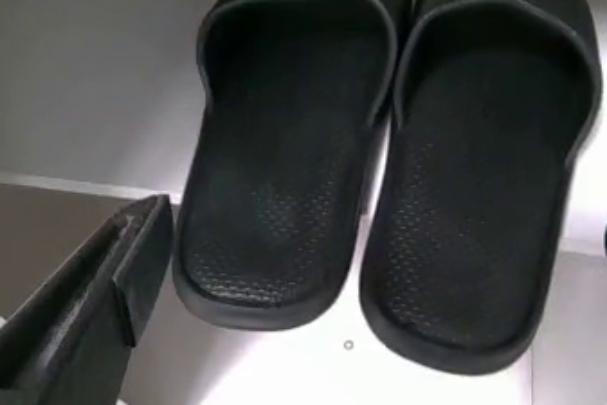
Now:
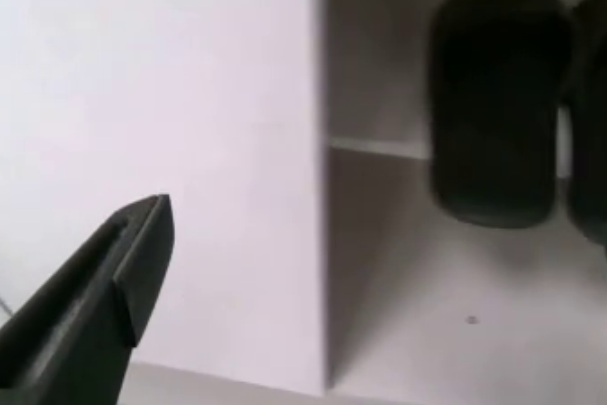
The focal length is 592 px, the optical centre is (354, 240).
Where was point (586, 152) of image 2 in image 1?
[397, 200]
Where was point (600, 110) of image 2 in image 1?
[426, 132]
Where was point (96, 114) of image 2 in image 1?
out of view
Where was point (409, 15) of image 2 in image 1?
out of view
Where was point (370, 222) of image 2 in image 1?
hidden
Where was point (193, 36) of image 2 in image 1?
out of view
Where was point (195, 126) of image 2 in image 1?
out of view
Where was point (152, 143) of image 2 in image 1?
out of view
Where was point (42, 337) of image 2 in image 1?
on the gripper
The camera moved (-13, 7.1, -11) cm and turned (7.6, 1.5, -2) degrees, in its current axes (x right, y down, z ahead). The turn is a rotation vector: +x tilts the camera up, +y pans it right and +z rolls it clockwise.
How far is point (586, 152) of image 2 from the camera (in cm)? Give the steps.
Match in image 1: (397, 200)
Lens distortion: small
With the camera's turn undone = (397, 200) rotated by (-7.6, -1.5, 2) degrees = (381, 280)
Shift in x = 381 - 586 = -205 px
Pixels from centre = 381 - 354 = 27 px
Depth = (focal length * move right - pixels from centre * move ahead) / shift = (592 * (-13) - 27 * (-11)) / (-205) = (-7696 - (-297)) / (-205) = -7399 / (-205) = 36.1 cm
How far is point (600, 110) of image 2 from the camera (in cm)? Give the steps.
Match in image 1: (426, 132)
Lens distortion: small
With the camera's turn undone = (426, 132) rotated by (-7.6, -1.5, 2) degrees = (412, 214)
Shift in x = 412 - 600 = -188 px
Pixels from centre = 412 - 354 = 58 px
Depth = (focal length * move right - pixels from centre * move ahead) / shift = (592 * (-13) - 58 * (-11)) / (-188) = (-7696 - (-638)) / (-188) = -7058 / (-188) = 37.5 cm
